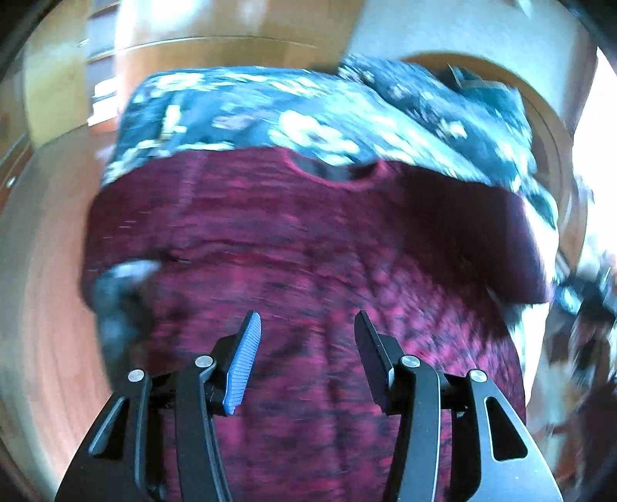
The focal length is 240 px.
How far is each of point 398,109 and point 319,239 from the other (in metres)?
1.043

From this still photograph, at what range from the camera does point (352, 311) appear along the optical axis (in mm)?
183

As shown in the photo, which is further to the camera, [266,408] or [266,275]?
[266,275]

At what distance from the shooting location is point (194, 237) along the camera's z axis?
0.193 meters

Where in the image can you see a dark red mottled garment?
(309, 247)

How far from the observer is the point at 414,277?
0.226 m

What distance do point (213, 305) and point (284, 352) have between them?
0.061m

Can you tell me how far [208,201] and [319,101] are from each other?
0.508 metres

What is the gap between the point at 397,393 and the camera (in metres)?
0.065

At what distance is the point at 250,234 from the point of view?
0.690 feet

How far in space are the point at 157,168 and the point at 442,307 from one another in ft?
1.183

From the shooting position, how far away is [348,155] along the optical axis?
0.413 m

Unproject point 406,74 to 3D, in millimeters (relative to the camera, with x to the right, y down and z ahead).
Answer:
(609, -1142, 1061)

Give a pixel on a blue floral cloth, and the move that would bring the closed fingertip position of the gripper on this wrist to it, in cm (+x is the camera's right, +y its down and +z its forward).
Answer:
[293,112], offset (-3.2, -34.7, 31.3)

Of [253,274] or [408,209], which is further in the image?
[408,209]

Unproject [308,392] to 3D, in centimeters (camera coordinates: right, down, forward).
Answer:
(0.0, 8.5, 13.4)

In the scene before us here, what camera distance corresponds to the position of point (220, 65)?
133.5cm

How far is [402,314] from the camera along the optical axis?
0.633ft

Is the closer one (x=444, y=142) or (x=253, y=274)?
(x=253, y=274)
